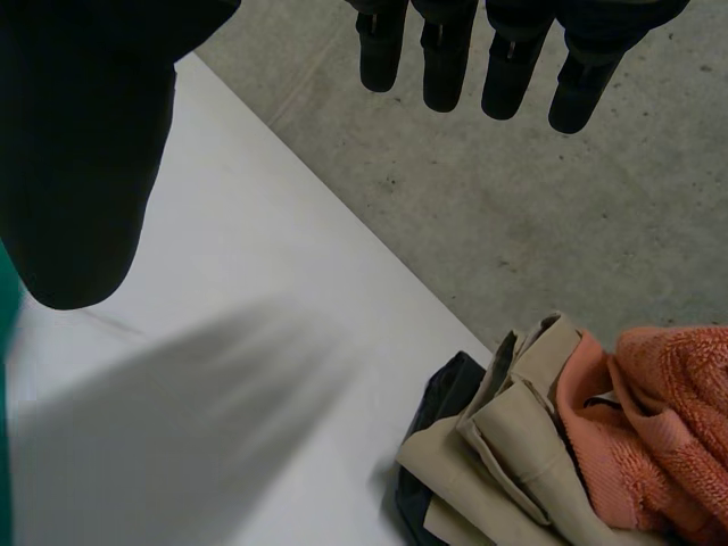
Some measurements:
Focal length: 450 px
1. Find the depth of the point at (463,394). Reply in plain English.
The depth of the point at (463,394) is 0.329 m.
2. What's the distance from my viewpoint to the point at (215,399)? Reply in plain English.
The point at (215,399) appears at a camera distance of 0.232 m.
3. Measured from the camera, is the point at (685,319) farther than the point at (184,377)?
yes
